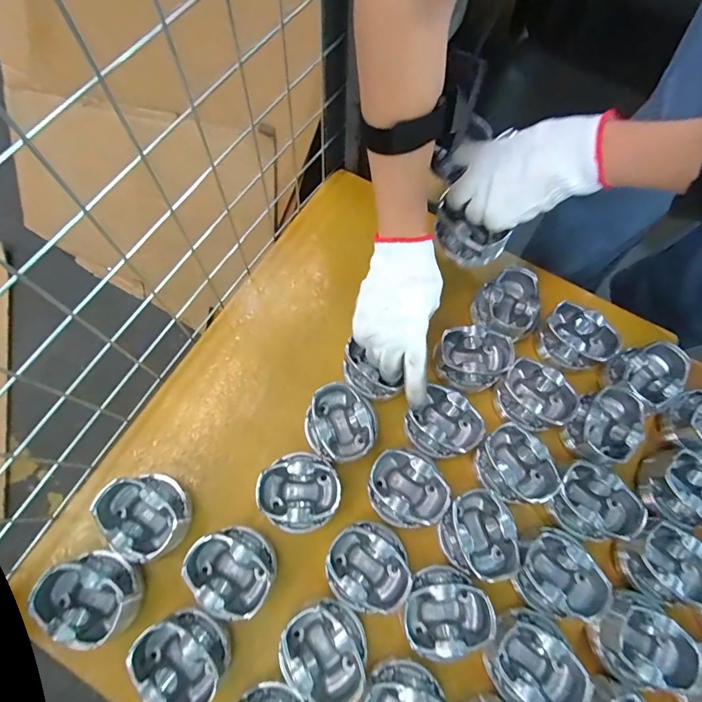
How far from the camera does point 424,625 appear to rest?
1.296 feet

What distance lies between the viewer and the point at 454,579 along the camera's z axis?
1.316ft

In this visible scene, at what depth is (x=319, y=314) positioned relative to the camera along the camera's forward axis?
553mm

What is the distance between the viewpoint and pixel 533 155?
1.224ft

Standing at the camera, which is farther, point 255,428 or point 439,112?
point 255,428

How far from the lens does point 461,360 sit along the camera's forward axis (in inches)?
19.67

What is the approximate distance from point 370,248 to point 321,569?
0.41 m

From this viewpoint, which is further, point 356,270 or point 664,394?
point 356,270

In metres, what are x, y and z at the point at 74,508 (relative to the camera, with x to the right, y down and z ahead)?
(-0.287, 0.164, 0.430)

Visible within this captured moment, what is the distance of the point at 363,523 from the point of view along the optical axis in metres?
0.42

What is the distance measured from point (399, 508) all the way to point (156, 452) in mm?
276

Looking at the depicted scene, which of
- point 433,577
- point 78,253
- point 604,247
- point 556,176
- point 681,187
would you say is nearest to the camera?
point 681,187

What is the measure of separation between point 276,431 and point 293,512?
0.424 ft

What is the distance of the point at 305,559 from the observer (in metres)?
0.44

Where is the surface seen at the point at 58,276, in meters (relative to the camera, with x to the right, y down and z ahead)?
(-0.591, -0.151, 0.838)

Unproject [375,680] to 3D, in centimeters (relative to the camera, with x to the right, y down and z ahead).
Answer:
(2.2, 29.4, 36.9)

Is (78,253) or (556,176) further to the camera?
(78,253)

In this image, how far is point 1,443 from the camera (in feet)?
2.37

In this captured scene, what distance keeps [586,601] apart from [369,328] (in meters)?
0.33

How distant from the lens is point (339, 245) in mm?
570

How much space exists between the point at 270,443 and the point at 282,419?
3.4 cm

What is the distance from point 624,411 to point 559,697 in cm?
28.6

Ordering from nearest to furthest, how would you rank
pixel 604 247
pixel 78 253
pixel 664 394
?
pixel 664 394, pixel 604 247, pixel 78 253
